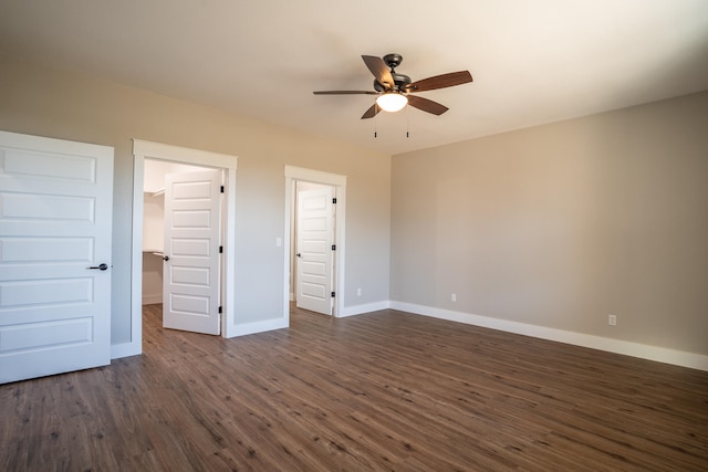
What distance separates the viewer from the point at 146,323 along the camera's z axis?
5176 millimetres

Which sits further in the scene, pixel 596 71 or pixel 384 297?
pixel 384 297

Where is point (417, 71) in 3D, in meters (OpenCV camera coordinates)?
(0.59, -1.53, 3.30)

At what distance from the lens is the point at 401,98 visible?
9.53 feet

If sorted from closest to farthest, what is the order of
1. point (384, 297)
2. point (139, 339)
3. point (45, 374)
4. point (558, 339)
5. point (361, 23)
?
point (361, 23) → point (45, 374) → point (139, 339) → point (558, 339) → point (384, 297)

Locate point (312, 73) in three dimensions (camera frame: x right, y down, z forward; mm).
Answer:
(-390, -1530, 3344)

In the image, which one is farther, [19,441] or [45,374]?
[45,374]

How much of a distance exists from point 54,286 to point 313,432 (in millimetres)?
2750

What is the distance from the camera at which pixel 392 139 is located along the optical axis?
554cm

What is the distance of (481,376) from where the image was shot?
3381 millimetres

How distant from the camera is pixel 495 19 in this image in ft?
8.25

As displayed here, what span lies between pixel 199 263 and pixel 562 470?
14.0 ft

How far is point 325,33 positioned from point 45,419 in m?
3.43

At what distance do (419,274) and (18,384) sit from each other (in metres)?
5.07

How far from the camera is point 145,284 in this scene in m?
6.61

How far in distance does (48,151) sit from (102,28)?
1297 millimetres

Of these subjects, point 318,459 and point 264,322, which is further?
point 264,322

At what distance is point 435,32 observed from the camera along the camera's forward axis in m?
2.68

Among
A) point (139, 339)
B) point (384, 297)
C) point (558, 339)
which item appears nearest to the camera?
point (139, 339)

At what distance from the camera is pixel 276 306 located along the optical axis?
4973 mm

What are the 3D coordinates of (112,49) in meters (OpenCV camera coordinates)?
(-2.02, -1.57, 2.98)

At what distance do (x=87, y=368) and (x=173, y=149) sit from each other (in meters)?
2.38

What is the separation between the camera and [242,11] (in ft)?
8.09
